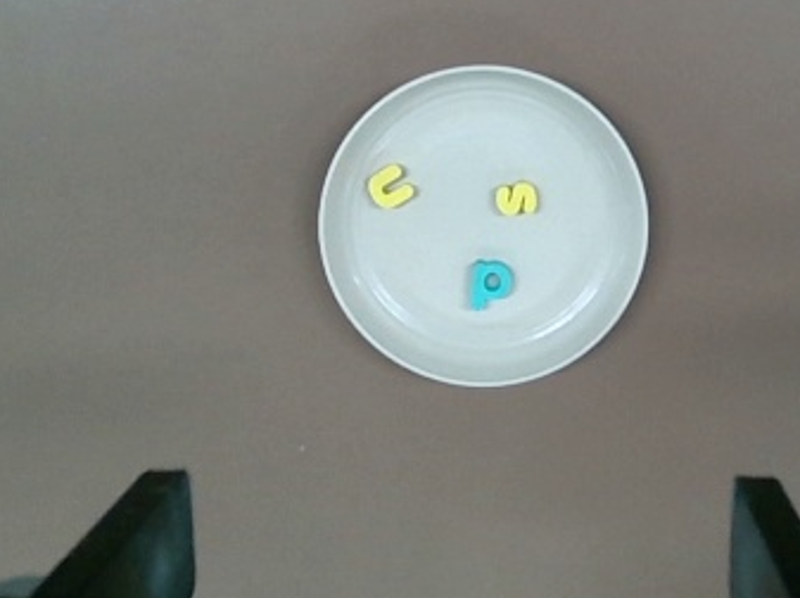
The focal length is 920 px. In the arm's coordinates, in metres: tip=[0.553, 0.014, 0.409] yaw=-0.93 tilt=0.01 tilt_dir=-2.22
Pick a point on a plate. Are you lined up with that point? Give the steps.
Plate: at (485, 228)
Going straight down, the gripper lands at: (504, 176)
Error right in the image ≈ -0.012 m
Error up in the image ≈ -0.033 m
Image right, in the arm's axes = (cos(yaw), sin(yaw)) = (cos(-0.93), sin(-0.93)) = (0.598, -0.802)
Image up, in the arm's axes = (-sin(yaw), cos(yaw)) = (0.802, 0.598)
Move = error right × image right + error up × image up = -0.012 × (0.598, -0.802) + (-0.033) × (0.802, 0.598) = (-0.034, -0.010) m
Target = tip + move = (0.553, 0.014) + (-0.034, -0.010) = (0.519, 0.004) m
Distance to move = √((-0.034)² + (-0.010)²) = 0.035 m
Lined up (within 0.02 m)? 0.035 ≥ 0.02, so no
